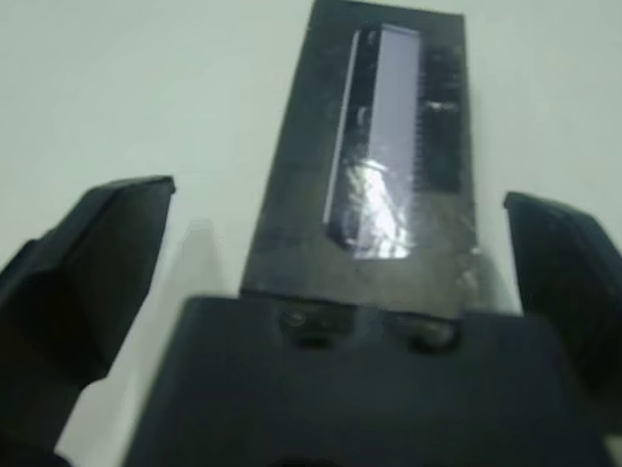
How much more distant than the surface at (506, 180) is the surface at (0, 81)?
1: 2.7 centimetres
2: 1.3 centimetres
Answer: 1
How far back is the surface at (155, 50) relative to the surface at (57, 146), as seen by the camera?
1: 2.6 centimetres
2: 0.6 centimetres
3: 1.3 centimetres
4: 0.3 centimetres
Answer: 1
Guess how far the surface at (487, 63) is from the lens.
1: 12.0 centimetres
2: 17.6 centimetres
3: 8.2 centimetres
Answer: 2
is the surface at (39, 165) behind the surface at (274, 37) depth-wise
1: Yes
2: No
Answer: 2
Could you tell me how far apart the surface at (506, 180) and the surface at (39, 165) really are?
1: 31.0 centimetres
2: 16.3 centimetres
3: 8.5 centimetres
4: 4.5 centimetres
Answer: 2
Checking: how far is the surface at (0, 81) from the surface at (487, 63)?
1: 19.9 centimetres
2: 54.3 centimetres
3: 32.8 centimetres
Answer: 1
